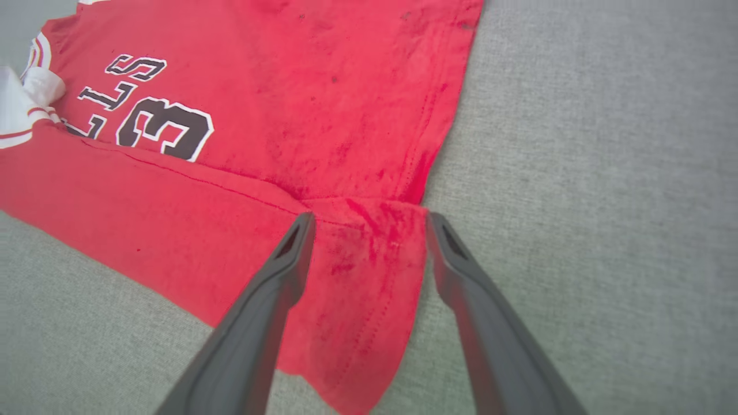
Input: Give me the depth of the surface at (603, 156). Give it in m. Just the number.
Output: 0.130
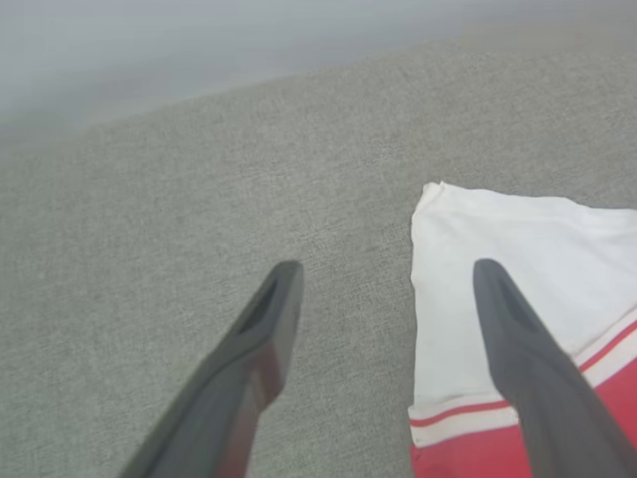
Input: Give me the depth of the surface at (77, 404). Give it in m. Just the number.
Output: 0.243
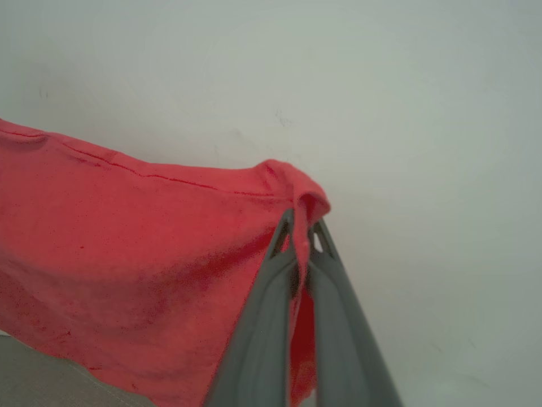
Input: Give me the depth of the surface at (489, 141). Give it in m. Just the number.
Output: 0.210
